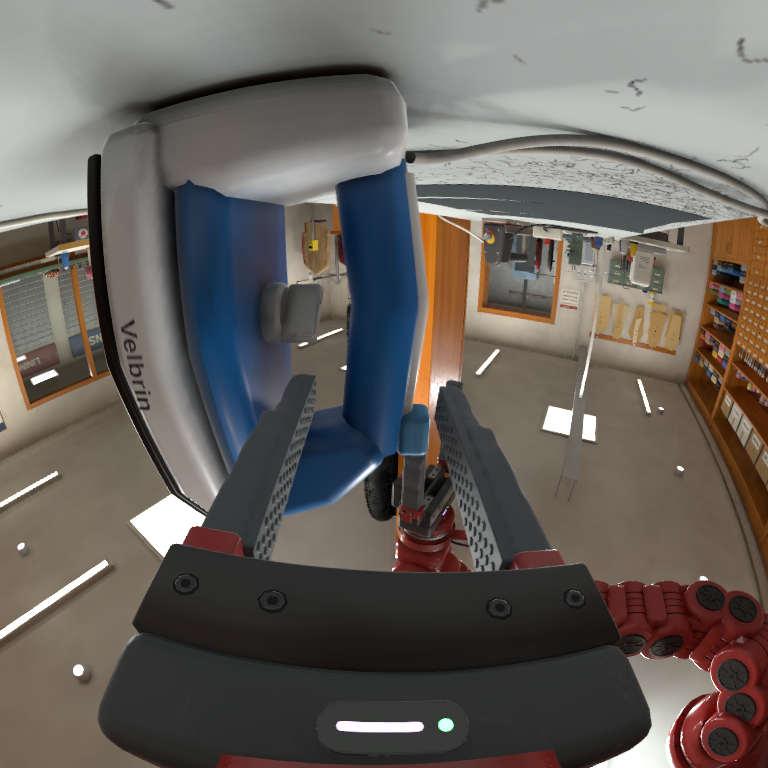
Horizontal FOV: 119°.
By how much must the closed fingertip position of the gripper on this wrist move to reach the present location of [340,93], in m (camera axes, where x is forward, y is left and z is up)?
(-0.076, 0.011, 0.099)

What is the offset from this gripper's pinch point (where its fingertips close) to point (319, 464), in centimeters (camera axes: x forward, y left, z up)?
(1.6, 2.9, -3.5)

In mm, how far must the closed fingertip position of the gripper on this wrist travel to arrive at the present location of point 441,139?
161

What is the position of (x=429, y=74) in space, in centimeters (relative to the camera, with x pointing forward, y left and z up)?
(9.7, -1.6, 10.8)

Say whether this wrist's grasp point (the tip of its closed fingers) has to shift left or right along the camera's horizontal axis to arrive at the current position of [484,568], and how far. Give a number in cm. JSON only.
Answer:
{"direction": "right", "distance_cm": 2.9}

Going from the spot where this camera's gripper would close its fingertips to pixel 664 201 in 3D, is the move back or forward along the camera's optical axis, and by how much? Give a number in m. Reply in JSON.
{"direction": "forward", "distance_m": 0.086}

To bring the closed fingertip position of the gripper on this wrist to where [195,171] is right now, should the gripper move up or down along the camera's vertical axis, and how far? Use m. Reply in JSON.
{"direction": "up", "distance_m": 0.081}

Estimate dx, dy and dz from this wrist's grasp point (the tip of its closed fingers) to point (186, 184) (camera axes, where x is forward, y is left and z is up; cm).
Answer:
(-6.1, 6.8, 7.8)

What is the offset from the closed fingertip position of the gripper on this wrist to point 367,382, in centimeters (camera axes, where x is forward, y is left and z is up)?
(0.2, 0.4, 0.7)

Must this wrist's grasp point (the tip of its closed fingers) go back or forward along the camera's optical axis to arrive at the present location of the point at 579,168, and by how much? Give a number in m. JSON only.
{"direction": "forward", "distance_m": 0.047}

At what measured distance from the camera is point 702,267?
3.863m

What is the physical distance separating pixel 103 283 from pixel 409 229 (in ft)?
0.424

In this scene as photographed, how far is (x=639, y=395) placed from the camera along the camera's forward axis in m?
4.262

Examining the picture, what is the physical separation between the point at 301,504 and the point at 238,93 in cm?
19.6

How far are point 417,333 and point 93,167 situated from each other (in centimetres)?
16.0

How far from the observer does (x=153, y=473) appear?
2757 mm

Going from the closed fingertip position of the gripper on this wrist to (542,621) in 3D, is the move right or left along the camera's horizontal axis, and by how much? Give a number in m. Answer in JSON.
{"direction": "right", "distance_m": 0.030}

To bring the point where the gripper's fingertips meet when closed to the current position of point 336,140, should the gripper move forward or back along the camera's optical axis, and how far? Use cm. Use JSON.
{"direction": "back", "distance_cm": 6.8}

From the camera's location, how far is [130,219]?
0.334 feet

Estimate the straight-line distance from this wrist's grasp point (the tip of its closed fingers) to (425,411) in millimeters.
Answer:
35
